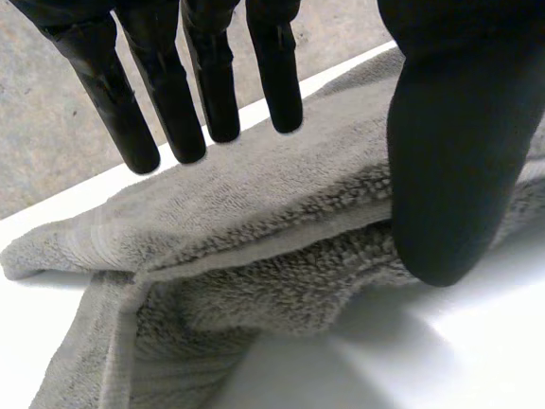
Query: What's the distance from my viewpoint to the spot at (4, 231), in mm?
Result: About 511 mm.
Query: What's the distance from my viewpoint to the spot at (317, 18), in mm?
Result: About 709 mm.
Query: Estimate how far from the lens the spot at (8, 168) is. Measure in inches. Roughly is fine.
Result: About 22 in.
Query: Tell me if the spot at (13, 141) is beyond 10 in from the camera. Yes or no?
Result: Yes.
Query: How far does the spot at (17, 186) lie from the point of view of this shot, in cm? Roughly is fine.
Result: About 57 cm.
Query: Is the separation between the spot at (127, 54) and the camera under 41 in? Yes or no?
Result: Yes.
